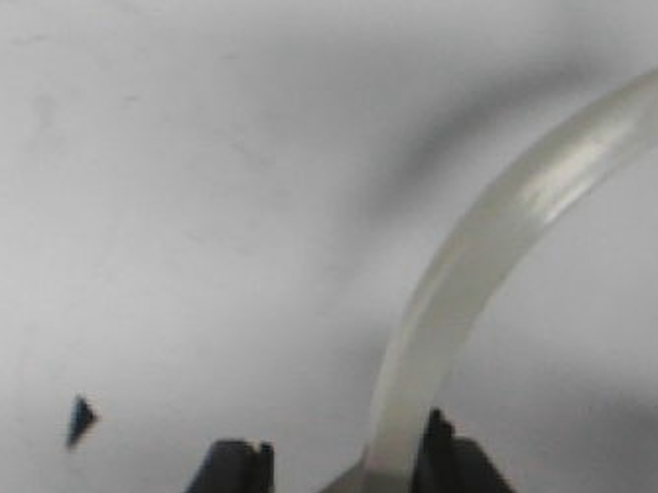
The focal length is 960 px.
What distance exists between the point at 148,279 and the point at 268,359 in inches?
1.04

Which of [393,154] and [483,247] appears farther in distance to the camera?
[393,154]

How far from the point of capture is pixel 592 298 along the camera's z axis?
0.572ft

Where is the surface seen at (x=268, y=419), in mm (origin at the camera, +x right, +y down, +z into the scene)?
(-11, 32, 178)

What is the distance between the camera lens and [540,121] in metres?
0.17

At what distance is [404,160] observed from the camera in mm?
173

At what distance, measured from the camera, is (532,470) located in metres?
0.18

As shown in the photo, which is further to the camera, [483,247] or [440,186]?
[440,186]

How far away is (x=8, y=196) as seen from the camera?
0.17 m

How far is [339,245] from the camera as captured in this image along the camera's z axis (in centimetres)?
17.4

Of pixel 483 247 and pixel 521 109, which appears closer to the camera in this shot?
pixel 483 247

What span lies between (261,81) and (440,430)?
0.07 meters

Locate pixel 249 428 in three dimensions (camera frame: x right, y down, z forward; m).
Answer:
(-0.015, 0.034, 0.178)

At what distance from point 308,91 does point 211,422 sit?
63 mm

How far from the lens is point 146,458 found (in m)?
0.18

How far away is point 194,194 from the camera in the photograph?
0.570 ft

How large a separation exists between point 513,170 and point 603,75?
6.2 centimetres

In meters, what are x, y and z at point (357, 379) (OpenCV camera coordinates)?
(0.005, 0.025, 0.177)

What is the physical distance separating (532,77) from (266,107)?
0.05m

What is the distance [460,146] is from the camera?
0.17 m

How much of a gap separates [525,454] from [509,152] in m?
0.06
